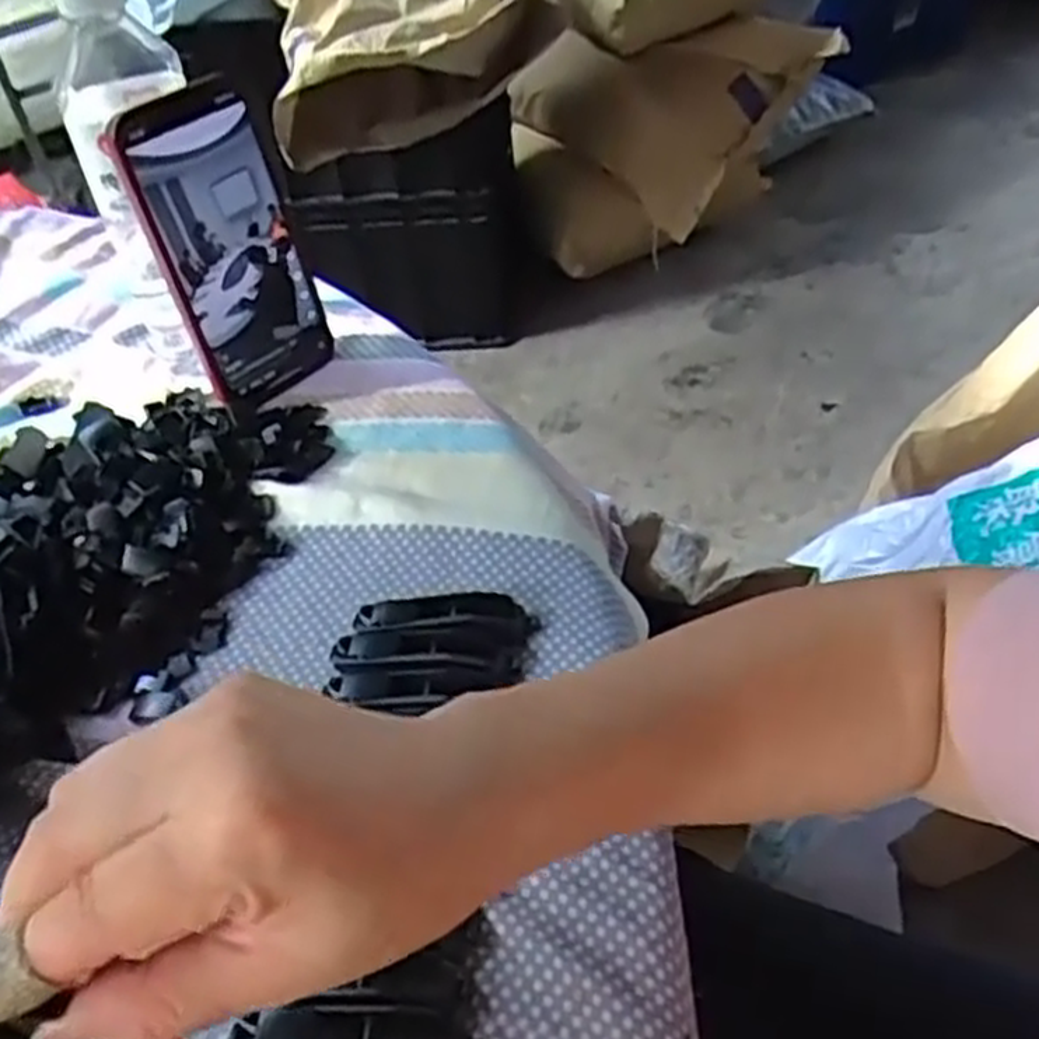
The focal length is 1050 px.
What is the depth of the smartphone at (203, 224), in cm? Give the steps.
Opposite edges: (161, 98), (293, 385)
Real span across the view: about 16.3 cm
Span in pixels = sqrt((293 - 161)^2 + (385 - 98)^2) = 316 px
Distance = focal length * real span / span in pixels = 1050 * 16.3 / 316 = 54.2 cm
